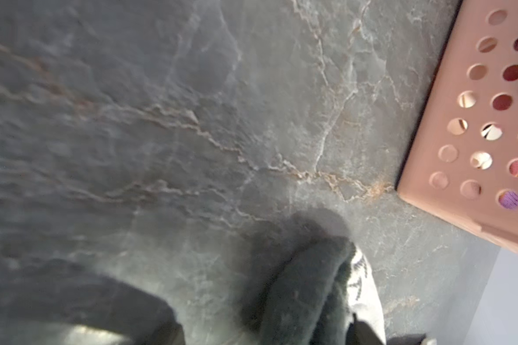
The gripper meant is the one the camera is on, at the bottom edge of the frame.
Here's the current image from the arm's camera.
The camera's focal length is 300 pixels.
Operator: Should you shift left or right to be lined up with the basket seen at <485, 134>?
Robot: right
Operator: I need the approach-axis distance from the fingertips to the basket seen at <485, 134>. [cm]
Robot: 8.3 centimetres
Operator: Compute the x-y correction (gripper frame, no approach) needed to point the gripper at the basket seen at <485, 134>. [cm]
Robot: right 11.7 centimetres and up 3.6 centimetres
